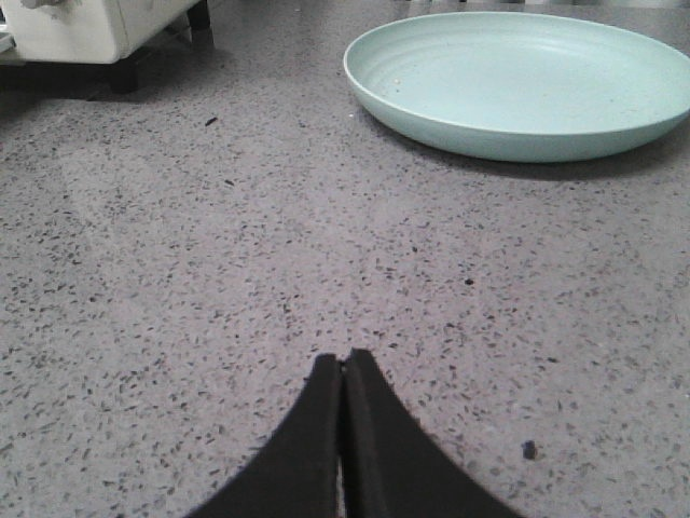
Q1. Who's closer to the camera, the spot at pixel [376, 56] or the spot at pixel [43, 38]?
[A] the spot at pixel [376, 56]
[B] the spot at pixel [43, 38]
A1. [B] the spot at pixel [43, 38]

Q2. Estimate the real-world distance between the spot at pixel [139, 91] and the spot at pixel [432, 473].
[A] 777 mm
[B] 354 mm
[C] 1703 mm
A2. [B] 354 mm

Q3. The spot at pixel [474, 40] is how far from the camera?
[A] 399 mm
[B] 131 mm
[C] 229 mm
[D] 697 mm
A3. [A] 399 mm

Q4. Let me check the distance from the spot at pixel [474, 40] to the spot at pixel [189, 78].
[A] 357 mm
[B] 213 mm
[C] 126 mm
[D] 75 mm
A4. [B] 213 mm

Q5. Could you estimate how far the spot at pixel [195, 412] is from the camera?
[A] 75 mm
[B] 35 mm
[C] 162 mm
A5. [C] 162 mm

